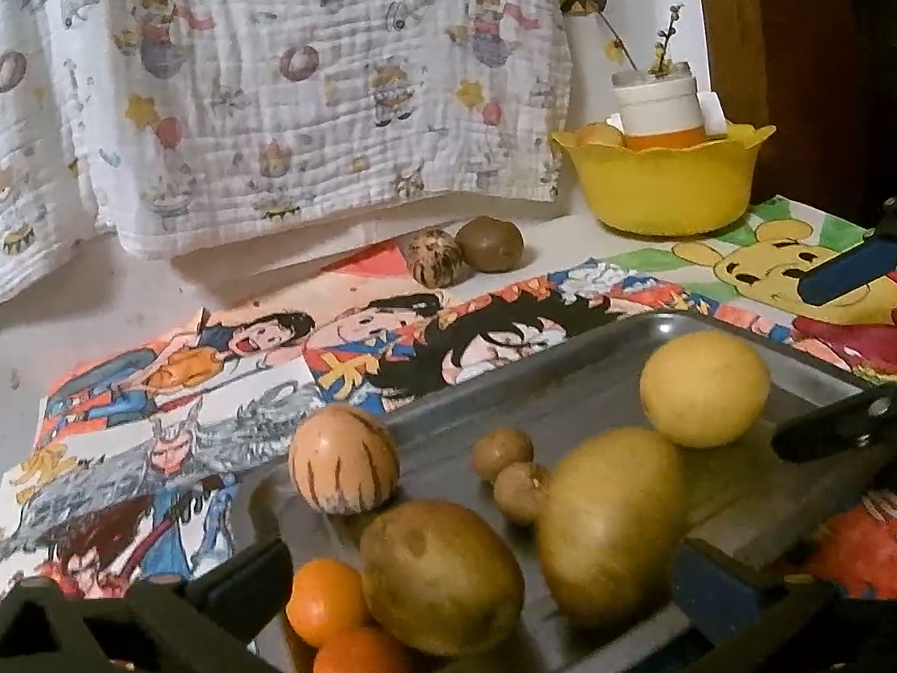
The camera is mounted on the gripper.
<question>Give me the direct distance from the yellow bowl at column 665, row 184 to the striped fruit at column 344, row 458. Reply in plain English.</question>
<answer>The distance of the yellow bowl at column 665, row 184 from the striped fruit at column 344, row 458 is about 381 millimetres.</answer>
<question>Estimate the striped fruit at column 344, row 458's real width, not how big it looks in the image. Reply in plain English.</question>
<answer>In reality, the striped fruit at column 344, row 458 is 52 millimetres wide.</answer>
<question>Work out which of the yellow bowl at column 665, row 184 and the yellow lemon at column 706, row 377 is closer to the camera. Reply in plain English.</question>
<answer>Of the yellow bowl at column 665, row 184 and the yellow lemon at column 706, row 377, nearest the camera position is the yellow lemon.</answer>
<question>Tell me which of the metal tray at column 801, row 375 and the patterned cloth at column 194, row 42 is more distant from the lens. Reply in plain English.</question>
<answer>In terms of distance to the camera, between the metal tray at column 801, row 375 and the patterned cloth at column 194, row 42 the larger belongs to the patterned cloth.</answer>
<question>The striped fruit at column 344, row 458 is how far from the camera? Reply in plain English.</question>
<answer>From where the picture was taken, the striped fruit at column 344, row 458 is about 258 millimetres away.</answer>
